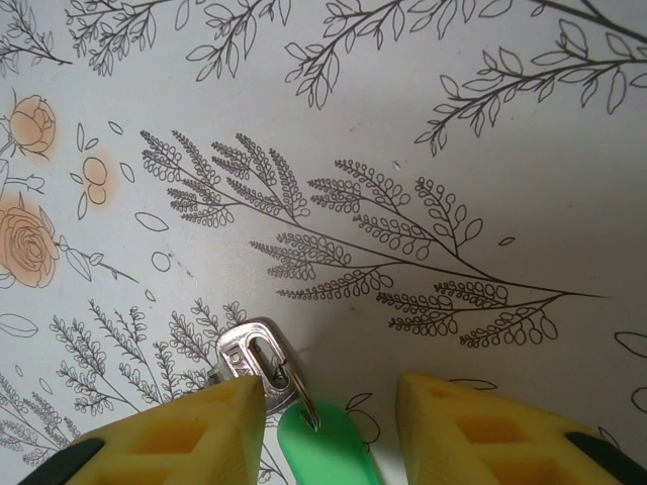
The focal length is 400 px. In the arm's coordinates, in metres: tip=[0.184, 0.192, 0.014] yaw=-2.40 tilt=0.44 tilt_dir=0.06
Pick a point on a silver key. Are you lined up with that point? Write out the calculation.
Silver key: at (248, 349)
Spot straight below the gripper: (338, 381)
Error right in the picture ≈ -0.024 m
Error up in the picture ≈ 0.006 m
Picture right, in the arm's axes = (cos(yaw), sin(yaw)) = (cos(-2.40), sin(-2.40)) = (-0.737, -0.675)
Picture up, in the arm's axes = (-sin(yaw), cos(yaw)) = (0.675, -0.737)
Move = error right × picture right + error up × picture up = -0.024 × (-0.737, -0.675) + 0.006 × (0.675, -0.737) = (0.022, 0.012) m
Target = tip + move = (0.184, 0.192) + (0.022, 0.012) = (0.206, 0.204) m
Length of the move = √(0.022² + 0.012²) = 0.025 m
Lined up (within 0.02 m)? 0.025 ≥ 0.02, so no
